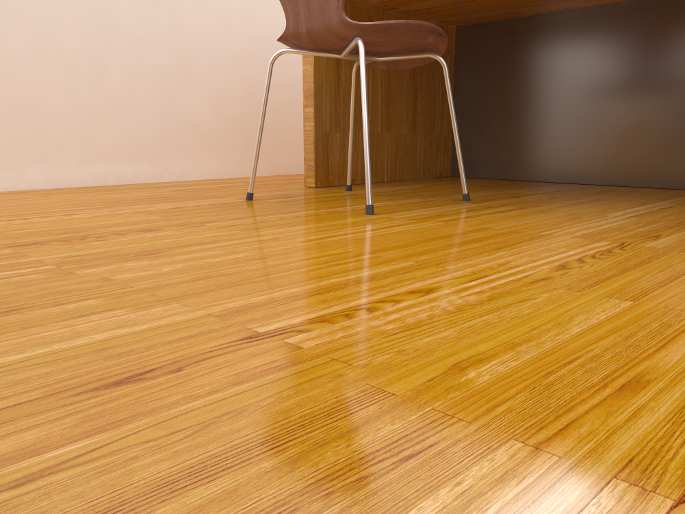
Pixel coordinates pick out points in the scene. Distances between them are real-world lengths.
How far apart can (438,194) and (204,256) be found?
976 mm

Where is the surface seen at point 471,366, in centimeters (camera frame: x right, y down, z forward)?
(9, 8, 43)

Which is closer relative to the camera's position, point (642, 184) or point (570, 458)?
point (570, 458)

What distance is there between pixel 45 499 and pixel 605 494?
0.82 feet

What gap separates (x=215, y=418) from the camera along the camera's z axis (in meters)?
0.35

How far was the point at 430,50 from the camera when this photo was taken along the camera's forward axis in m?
1.47

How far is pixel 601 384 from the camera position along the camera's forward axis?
0.40m

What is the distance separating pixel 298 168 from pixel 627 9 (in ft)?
4.39

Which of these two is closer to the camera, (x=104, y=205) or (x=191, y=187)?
(x=104, y=205)

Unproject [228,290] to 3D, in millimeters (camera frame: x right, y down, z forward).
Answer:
(-119, 35, 637)

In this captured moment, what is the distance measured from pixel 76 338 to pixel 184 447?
218 mm

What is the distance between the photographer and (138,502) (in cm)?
27

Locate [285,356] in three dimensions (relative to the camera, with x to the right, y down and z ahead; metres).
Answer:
(-0.04, 0.07, 0.45)

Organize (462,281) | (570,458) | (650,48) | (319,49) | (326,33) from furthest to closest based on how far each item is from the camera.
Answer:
(650,48) > (319,49) > (326,33) > (462,281) > (570,458)

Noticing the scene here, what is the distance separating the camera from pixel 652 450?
1.03 feet

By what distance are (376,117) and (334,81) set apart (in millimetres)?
221

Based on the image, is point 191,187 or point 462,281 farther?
point 191,187

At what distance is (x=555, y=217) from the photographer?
3.92 ft

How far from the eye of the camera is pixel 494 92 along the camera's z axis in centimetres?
219

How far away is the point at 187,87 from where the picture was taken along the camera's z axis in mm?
2154

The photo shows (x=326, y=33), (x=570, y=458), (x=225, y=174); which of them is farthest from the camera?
(x=225, y=174)

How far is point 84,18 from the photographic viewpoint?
187cm

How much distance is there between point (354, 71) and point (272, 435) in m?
1.45
